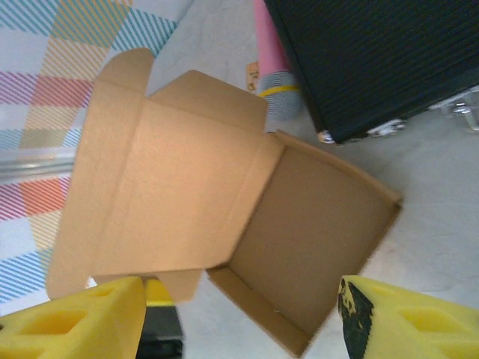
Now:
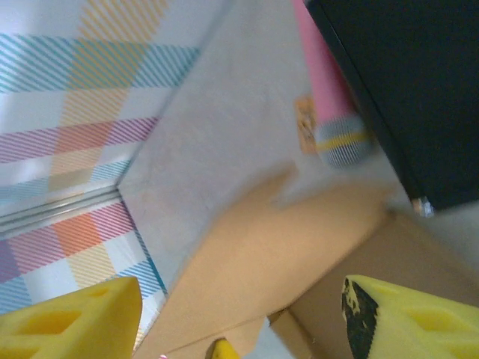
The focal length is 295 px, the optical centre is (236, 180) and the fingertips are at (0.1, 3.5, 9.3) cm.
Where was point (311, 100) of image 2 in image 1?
[258, 64]
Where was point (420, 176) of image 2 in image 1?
[324, 111]
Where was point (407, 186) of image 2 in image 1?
[316, 123]
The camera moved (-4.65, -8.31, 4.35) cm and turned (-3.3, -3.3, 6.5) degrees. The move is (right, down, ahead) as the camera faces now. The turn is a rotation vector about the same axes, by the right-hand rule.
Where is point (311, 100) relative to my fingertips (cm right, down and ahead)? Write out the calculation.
Same point in image 1: (258, 64)
Lens distortion: small
Corrected for the turn = (258, 64) rotated by (3.3, 3.3, -6.5) degrees = (261, 41)
Parallax in y = 41 - 100 = -59 px
Pixels from centre = 41 - 180 = -139 px
Depth = (focal length * move down - pixels from centre * move ahead) / parallax = (295 * (-8.31) - (-139) * 4.35) / (-59) = (-2451.45 - (-604.65)) / (-59) = -1846.8 / (-59) = 31.3 cm
Right of the camera = (x - centre x) * depth / focal length = (311 - 236) * 31.3 / 295 = 8.0 cm
Down from the camera = (y - centre y) * depth / focal length = (100 - 180) * 31.3 / 295 = -8.5 cm
Offset = (right, down, depth) - fingertips = (8.0, -8.5, 31.3) - (0.1, 3.5, 9.3) = (7.9, -12.0, 22.0) cm
Between the fingers? no
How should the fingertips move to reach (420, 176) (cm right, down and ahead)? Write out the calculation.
Same point in image 1: (324, 111)
Lens distortion: small
Corrected for the turn = (324, 111) rotated by (3.3, 3.3, -6.5) degrees = (335, 80)
Parallax in y = 80 - 176 = -96 px
Pixels from centre = 80 - 180 = -100 px
Depth = (focal length * move down - pixels from centre * move ahead) / parallax = (295 * (-8.31) - (-100) * 4.35) / (-96) = (-2451.45 - (-435)) / (-96) = -2016.45 / (-96) = 21.0 cm
Right of the camera = (x - centre x) * depth / focal length = (420 - 236) * 21.0 / 295 = 13.1 cm
Down from the camera = (y - centre y) * depth / focal length = (176 - 180) * 21.0 / 295 = -0.3 cm
Offset = (right, down, depth) - fingertips = (13.1, -0.3, 21.0) - (0.1, 3.5, 9.3) = (13.0, -3.8, 11.7) cm
Between the fingers? no
